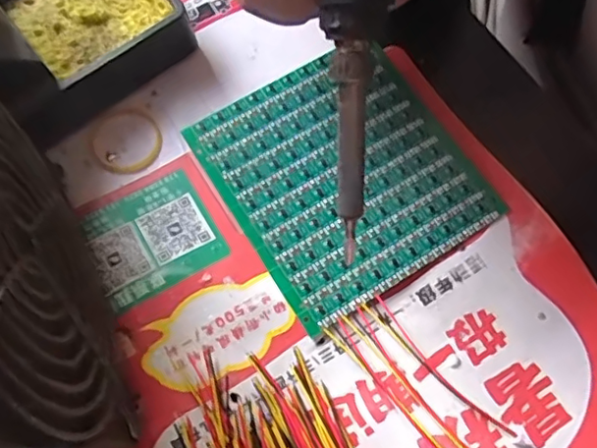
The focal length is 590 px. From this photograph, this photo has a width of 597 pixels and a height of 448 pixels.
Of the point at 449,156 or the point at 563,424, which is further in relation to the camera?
the point at 449,156

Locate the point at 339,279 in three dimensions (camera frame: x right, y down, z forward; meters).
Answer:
(0.016, 0.021, 0.224)

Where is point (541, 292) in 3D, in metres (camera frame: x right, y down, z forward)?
(0.093, 0.026, 0.224)

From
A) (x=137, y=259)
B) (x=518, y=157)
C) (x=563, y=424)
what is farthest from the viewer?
(x=518, y=157)

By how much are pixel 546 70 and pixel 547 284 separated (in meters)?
0.23

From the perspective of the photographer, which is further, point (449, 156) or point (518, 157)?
point (518, 157)

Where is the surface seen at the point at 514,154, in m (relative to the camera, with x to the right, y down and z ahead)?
(0.155, -0.050, 0.423)

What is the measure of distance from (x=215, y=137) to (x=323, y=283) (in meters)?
0.08

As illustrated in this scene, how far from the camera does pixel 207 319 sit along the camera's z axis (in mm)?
221

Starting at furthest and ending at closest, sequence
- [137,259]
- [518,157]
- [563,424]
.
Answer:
[518,157], [137,259], [563,424]

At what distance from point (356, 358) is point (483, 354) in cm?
4.7

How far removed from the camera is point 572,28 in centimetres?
36.5

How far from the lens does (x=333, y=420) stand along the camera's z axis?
209 millimetres

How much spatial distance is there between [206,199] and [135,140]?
4.3 cm

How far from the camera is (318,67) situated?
0.25m

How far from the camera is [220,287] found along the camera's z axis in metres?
0.23

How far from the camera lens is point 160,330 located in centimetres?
21.9

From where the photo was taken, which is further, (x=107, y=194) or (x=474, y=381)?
(x=107, y=194)

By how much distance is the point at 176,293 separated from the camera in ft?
0.74

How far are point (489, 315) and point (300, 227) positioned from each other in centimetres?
7.9

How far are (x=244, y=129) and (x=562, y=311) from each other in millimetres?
144

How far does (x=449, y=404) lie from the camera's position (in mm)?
207

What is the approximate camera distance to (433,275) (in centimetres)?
22.7
